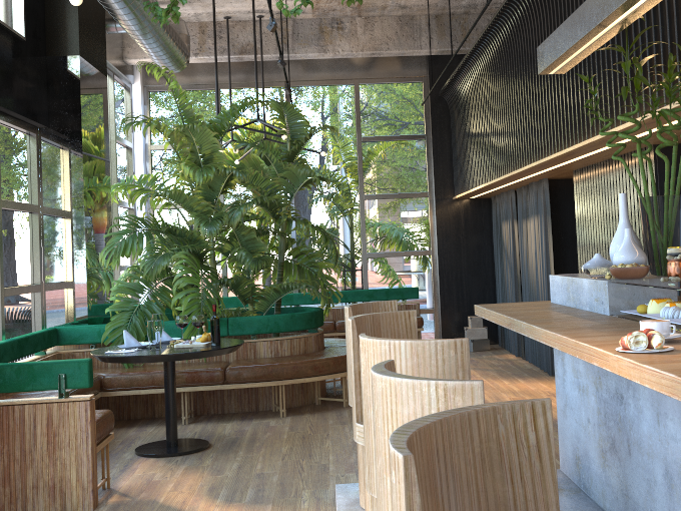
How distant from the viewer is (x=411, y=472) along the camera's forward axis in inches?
46.2

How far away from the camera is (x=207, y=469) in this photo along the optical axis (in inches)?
235

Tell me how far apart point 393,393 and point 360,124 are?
421 inches

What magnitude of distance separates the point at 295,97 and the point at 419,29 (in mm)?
2017

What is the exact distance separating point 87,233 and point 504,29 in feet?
14.1

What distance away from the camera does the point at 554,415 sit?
7.07 metres

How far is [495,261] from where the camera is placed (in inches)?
470

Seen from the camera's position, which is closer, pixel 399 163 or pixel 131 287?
pixel 131 287

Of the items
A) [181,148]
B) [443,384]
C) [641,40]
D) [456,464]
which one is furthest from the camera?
[181,148]

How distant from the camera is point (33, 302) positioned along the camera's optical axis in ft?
26.4

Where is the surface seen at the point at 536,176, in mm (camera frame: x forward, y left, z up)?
(8675, -1934, 777)

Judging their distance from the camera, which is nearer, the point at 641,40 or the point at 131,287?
the point at 641,40

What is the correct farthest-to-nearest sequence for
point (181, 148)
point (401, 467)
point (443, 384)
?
point (181, 148)
point (443, 384)
point (401, 467)

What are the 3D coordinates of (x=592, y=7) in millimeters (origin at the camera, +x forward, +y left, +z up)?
(3808, -1106, 1091)

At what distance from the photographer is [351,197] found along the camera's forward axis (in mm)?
12426

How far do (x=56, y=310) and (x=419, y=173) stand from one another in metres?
5.86

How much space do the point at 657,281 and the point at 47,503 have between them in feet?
11.7

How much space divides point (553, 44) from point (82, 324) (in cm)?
526

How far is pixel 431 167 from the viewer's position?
1237 centimetres

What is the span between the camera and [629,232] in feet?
13.0

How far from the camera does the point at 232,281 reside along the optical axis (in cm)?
843

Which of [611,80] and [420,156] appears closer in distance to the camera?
[611,80]

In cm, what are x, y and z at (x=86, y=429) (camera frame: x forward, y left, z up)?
(516, 142, -97)
